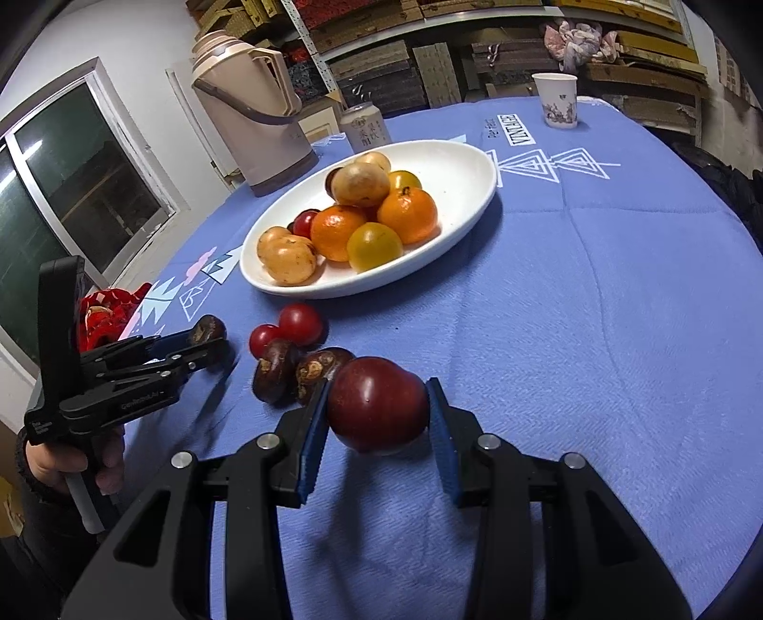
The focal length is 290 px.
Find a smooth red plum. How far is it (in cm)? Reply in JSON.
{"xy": [376, 406], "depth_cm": 9.9}
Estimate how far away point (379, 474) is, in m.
0.128
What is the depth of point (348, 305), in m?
0.216
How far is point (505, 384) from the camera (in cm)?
13.5
